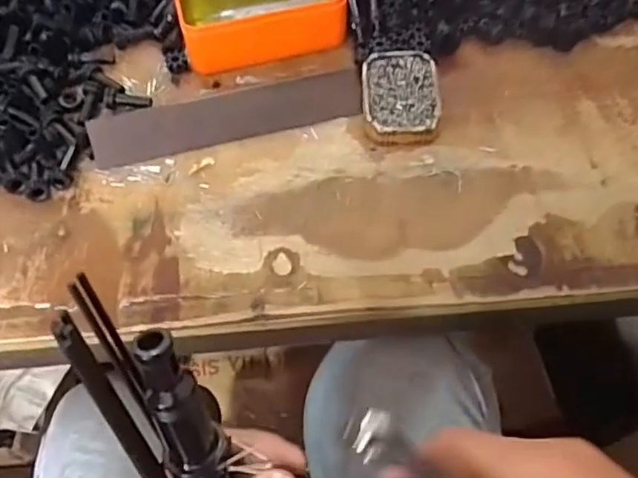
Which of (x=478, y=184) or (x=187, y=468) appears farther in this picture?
(x=478, y=184)

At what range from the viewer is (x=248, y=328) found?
0.397 m

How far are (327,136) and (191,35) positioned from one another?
0.484 ft

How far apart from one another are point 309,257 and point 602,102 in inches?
10.92

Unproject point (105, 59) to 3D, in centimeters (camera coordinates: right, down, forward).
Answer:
(-19.2, -16.2, 52.5)

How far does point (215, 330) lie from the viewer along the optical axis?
15.59 inches

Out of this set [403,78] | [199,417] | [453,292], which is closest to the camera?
[199,417]

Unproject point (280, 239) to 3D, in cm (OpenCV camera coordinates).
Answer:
(-2.8, 0.0, 42.7)

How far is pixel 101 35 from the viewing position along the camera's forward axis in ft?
1.744

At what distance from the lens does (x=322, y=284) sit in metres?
0.405

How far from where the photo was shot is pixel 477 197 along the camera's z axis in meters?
0.438

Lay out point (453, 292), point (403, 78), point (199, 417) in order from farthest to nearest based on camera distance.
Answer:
point (403, 78) → point (453, 292) → point (199, 417)

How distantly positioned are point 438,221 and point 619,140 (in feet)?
0.538

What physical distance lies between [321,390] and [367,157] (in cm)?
19.5

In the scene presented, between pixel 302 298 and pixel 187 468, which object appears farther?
pixel 302 298

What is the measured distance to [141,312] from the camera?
399 mm

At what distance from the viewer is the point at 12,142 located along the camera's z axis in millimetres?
458

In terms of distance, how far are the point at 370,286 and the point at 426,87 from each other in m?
0.182

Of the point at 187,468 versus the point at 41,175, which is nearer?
the point at 187,468

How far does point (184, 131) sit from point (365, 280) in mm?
198

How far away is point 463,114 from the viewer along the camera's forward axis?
0.479 m

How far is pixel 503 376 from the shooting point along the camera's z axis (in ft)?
3.645

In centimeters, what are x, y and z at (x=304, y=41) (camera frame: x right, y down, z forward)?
(-1.3, -17.6, 52.1)
